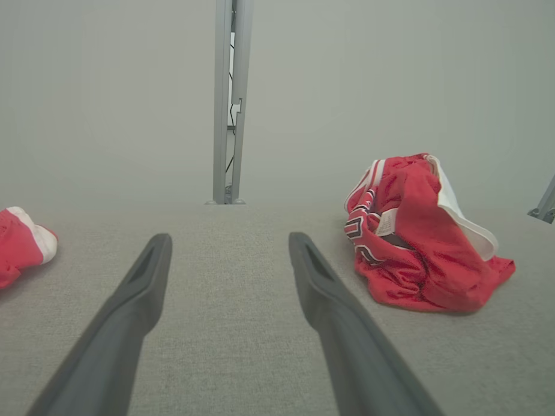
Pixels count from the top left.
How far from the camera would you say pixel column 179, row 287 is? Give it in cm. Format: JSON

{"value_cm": 26.8}

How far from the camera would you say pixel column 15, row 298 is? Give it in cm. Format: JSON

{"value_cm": 22.7}

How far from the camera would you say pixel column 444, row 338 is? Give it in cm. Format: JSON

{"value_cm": 25.9}

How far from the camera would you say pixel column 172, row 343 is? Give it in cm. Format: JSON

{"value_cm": 21.3}

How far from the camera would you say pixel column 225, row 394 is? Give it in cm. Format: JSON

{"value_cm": 18.7}

